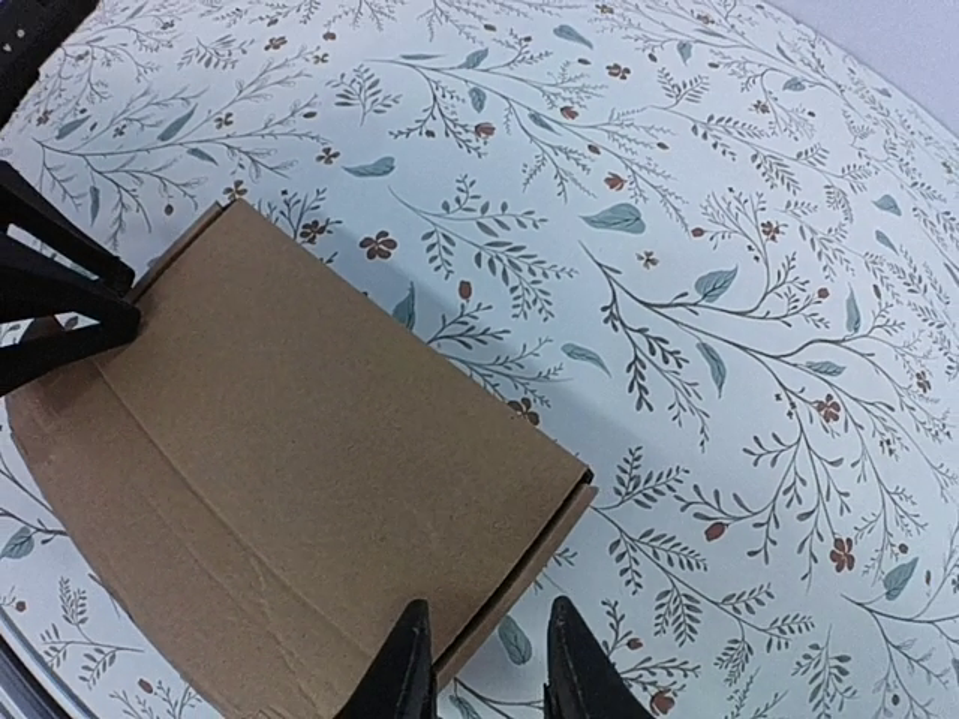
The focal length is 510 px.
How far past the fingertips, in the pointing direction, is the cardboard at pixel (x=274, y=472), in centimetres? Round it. 6
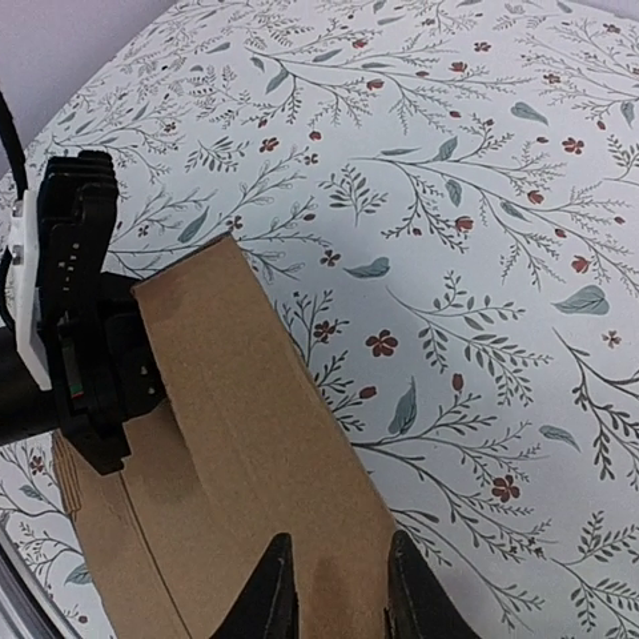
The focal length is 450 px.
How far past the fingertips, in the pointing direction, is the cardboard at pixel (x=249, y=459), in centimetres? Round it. 5
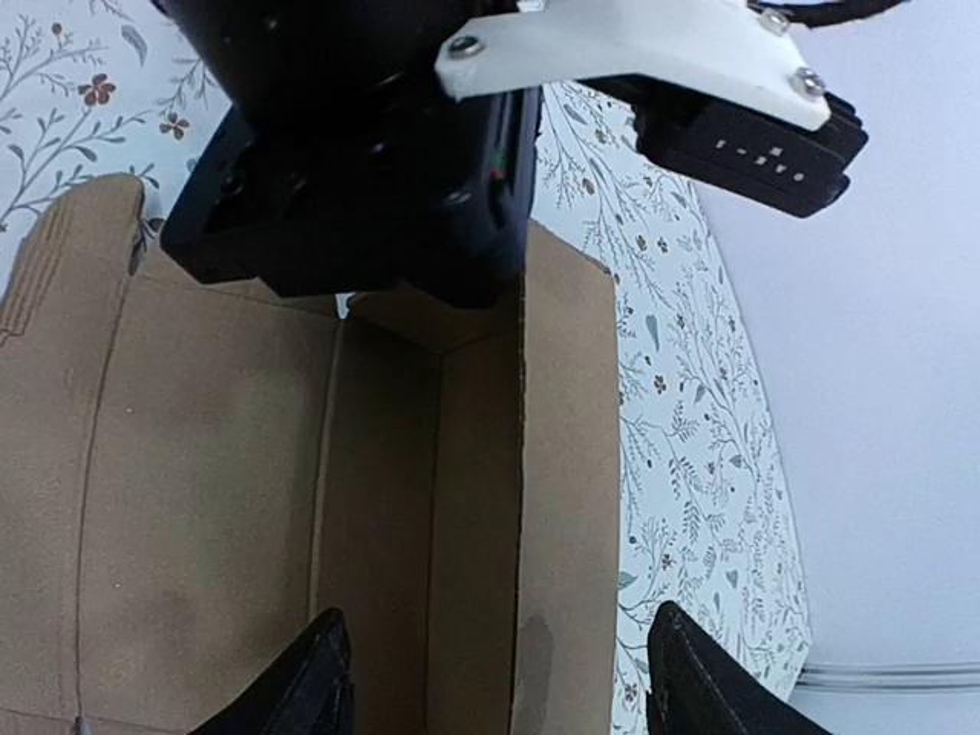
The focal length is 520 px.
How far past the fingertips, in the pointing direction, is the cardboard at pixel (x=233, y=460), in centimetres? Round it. 9
